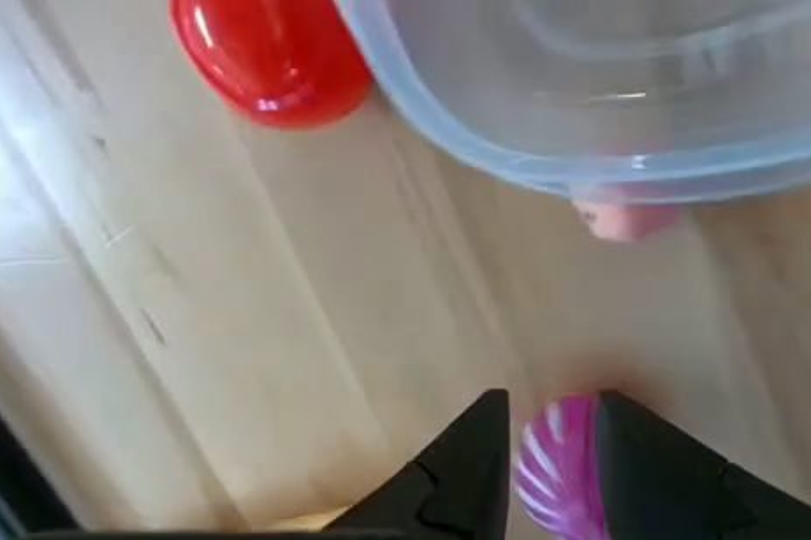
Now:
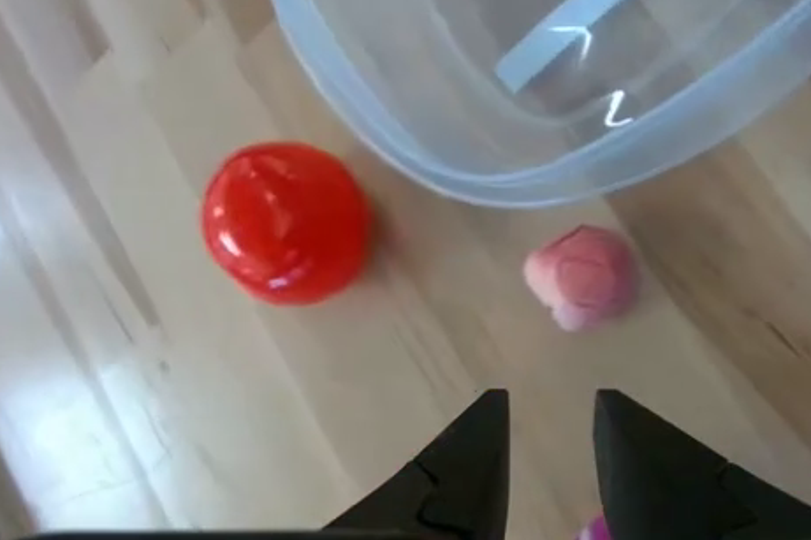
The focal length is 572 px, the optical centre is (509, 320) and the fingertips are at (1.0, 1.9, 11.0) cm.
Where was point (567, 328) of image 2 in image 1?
[598, 235]
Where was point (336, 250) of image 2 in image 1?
[340, 81]
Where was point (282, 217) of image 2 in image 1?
[277, 20]
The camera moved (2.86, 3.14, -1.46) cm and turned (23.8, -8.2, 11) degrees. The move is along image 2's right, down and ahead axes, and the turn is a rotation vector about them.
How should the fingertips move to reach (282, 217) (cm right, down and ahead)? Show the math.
Same point in image 1: (277, 20)
Lens distortion: small
Without the rotation = (277, 20) rotated by (-23.8, 8.2, -11) degrees = (362, 321)
Disparity in y = 321 − 217 = 104 px
Pixels from centre = 321 − 320 = 1 px
Depth = (focal length × move down − pixels from centre × move ahead) / disparity = (572 × 3.14 − 1 × (-1.46)) / 104 = (1796.08 − (-1.46)) / 104 = 1797.54 / 104 = 17.3 cm
Right of the camera = (x − centre x) × depth / focal length = (282 − 509) × 17.3 / 572 = -6.9 cm
Down from the camera = (y − centre y) × depth / focal length = (217 − 320) × 17.3 / 572 = -3.1 cm
From the fingertips = (right, down, depth) − fingertips = (-6.9, -3.1, 17.3) − (1.0, 1.9, 11.0) = (-7.9, -5.0, 6.3) cm
If I closed now, would that point be between the fingertips? no
